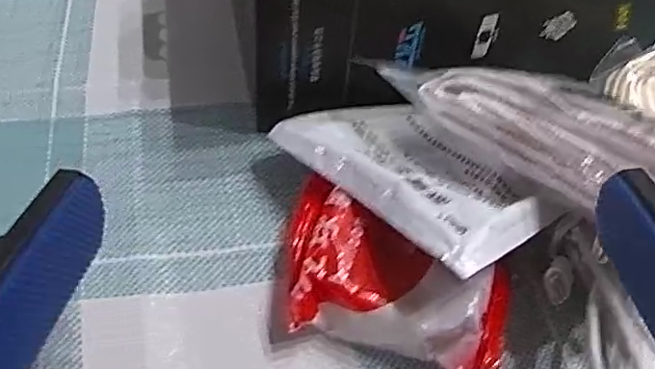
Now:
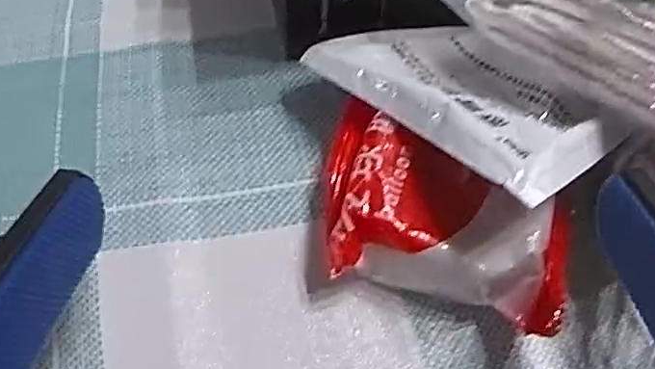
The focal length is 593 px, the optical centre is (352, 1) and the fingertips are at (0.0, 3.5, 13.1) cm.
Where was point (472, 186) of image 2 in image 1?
[417, 256]
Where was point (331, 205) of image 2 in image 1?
[292, 267]
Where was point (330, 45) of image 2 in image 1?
[296, 122]
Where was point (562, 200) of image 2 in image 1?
[502, 267]
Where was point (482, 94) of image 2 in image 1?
[431, 172]
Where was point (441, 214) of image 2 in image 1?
[389, 279]
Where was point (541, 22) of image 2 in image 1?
[486, 110]
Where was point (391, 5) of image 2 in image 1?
[353, 87]
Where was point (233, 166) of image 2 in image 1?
[206, 227]
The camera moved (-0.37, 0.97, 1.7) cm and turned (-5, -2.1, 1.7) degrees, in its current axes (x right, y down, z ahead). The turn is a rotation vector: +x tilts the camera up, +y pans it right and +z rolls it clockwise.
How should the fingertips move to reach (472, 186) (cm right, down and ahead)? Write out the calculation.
Same point in image 1: (417, 256)
Lens distortion: noticeable, but triangulation still works here
Without the rotation = (417, 256) rotated by (5, 2.1, -1.7) degrees = (443, 196)
Parallax in x = 443 - 472 = -29 px
Pixels from centre = 443 - 352 = 91 px
Depth = (focal length * move right - pixels from centre * move ahead) / parallax = (593 * (-0.37) - 91 * 1.7) / (-29) = (-219.41 - 154.7) / (-29) = -374.11 / (-29) = 12.9 cm
Right of the camera ≈ 2.7 cm
Down from the camera ≈ 4.2 cm
Offset = (right, down, depth) - fingertips = (2.7, 4.2, 12.9) - (0.0, 3.5, 13.1) = (2.7, 0.7, -0.2) cm
Between the fingers? maybe
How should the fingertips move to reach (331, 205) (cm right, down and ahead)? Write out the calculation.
Same point in image 1: (292, 267)
Lens distortion: too large to triangulate
Depth by eye ≈ 13.7 cm
Right of the camera ≈ -0.5 cm
Down from the camera ≈ 4.9 cm
Offset = (right, down, depth) - fingertips = (-0.5, 4.9, 13.7) - (0.0, 3.5, 13.1) = (-0.5, 1.4, 0.6) cm
Between the fingers? maybe
